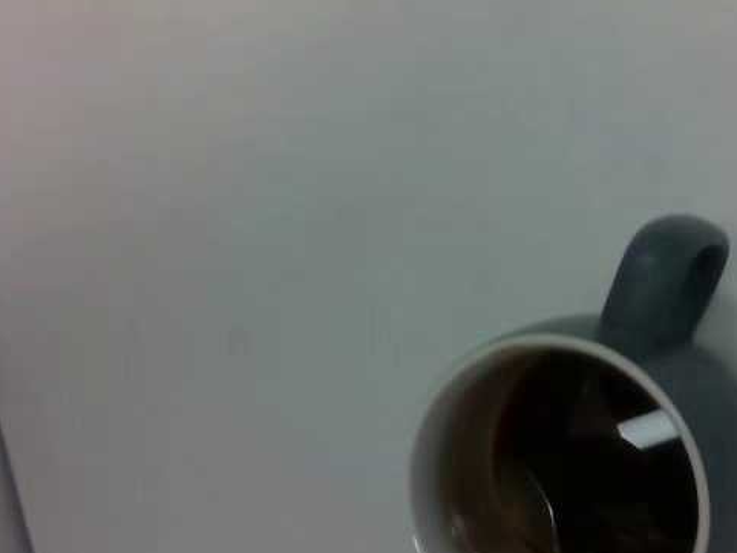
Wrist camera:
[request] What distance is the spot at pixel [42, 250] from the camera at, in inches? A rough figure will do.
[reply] About 17in from the camera.
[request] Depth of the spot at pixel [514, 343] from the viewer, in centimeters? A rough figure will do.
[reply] I'd say 25cm.
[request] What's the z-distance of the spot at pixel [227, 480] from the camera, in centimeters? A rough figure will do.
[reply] It's roughly 38cm from the lens.
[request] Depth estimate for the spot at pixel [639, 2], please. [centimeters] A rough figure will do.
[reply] Roughly 31cm from the viewpoint.
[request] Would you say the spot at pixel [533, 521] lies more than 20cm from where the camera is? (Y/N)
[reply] Y
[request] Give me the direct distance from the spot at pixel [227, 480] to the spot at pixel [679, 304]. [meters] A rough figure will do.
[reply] That's roughly 0.20m.
